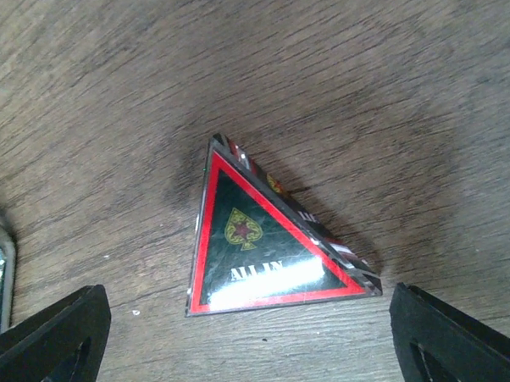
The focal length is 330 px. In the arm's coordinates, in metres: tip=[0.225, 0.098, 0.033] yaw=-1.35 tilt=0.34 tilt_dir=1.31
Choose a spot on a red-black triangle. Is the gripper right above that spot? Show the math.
Red-black triangle: pixel (257, 261)
Where the gripper would land: (258, 288)
Error right in the image ≈ 0.000 m
Error up in the image ≈ 0.009 m
Image right, in the arm's axes = (cos(yaw), sin(yaw)) = (cos(-1.35), sin(-1.35)) = (0.219, -0.976)
Image up, in the arm's axes = (-sin(yaw), cos(yaw)) = (0.976, 0.219)
Move = error right × image right + error up × image up = 0.000 × (0.219, -0.976) + 0.009 × (0.976, 0.219) = (0.009, 0.002) m
Target = tip + move = (0.225, 0.098) + (0.009, 0.002) = (0.234, 0.100) m
Distance to move = √(0.009² + 0.002²) = 0.009 m
Lined up (within 0.02 m)? 0.009 < 0.02, so yes
